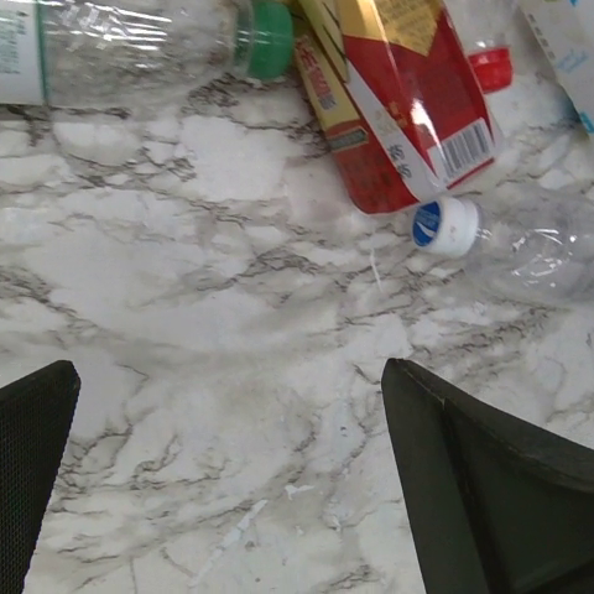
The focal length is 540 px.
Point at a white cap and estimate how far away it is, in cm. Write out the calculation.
Pixel: (448, 217)
Edge pixels: (413, 220), (477, 232)
Size in the image = √((477 − 413)² + (232 − 220)²) = 65 px
Physical size ≈ 3.2 cm
Distance from the camera = focal length × physical size / size in the image = 540 × 3.2 / 65 = 26.6 cm
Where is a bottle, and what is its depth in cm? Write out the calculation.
Pixel: (557, 250)
Edge pixels: (568, 304), (590, 201)
Size in the image = √((590 − 568)² + (304 − 201)²) = 105 px
Physical size ≈ 6.9 cm
Distance from the camera = focal length × physical size / size in the image = 540 × 6.9 / 105 = 35.5 cm
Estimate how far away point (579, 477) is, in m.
0.070
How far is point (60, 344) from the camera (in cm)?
25.5
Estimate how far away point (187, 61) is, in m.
0.228
